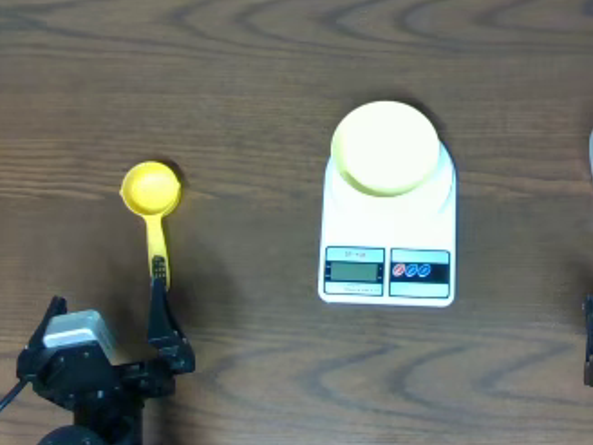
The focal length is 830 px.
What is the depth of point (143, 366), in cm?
69.7
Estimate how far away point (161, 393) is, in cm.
73.7
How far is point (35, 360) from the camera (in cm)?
70.4
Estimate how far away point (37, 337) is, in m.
0.722
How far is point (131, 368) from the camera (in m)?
0.697
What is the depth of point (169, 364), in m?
0.731
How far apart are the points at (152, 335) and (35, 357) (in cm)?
10.3
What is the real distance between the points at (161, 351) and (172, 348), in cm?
1.0
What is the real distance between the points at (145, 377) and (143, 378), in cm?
0.5
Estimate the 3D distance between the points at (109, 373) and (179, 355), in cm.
6.1
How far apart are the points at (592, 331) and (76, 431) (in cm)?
44.8
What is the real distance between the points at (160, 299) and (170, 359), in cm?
5.4
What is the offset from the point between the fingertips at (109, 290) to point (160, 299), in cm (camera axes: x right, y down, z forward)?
5.3, 0.7, -3.0
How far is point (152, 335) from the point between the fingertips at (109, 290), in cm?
9.0
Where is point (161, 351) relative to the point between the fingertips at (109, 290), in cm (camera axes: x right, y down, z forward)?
5.8, 5.1, -4.7
